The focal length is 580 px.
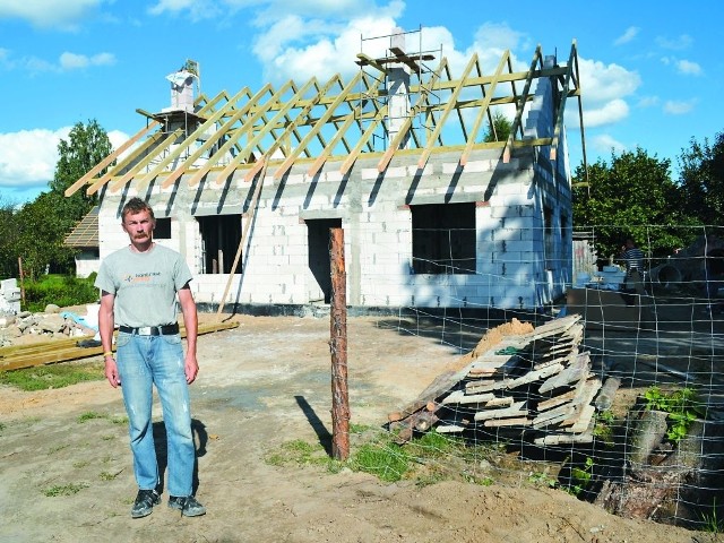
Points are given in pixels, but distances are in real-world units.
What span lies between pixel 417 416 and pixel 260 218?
1003 centimetres

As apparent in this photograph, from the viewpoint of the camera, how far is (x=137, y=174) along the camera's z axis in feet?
53.0

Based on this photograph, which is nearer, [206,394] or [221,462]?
[221,462]

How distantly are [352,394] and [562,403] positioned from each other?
8.47ft

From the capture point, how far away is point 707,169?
24.1 metres

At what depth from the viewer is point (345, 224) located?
45.4 ft

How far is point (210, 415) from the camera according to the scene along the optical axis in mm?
6273

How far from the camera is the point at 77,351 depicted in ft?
32.1

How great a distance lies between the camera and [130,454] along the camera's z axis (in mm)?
5035

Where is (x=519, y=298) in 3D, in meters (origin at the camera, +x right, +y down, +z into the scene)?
(3.33, 0.56, 12.33)

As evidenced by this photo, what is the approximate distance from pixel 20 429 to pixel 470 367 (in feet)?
15.4

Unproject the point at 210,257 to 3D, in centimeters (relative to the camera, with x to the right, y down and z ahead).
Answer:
(-438, -41, 1692)

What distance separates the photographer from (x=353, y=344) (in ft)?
34.3

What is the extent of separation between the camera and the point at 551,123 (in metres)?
14.6

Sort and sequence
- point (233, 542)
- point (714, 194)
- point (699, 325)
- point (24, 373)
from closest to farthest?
1. point (233, 542)
2. point (24, 373)
3. point (699, 325)
4. point (714, 194)

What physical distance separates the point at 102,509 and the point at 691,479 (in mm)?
4440

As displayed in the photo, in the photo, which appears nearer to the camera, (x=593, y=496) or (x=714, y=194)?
(x=593, y=496)

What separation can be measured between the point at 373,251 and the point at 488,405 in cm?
840

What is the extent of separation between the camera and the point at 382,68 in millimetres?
15641

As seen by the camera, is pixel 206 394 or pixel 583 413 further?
pixel 206 394

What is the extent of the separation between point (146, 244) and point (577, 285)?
1520 cm

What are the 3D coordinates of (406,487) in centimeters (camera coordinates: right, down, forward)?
(33, 158, 428)

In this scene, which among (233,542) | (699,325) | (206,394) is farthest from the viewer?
(699,325)
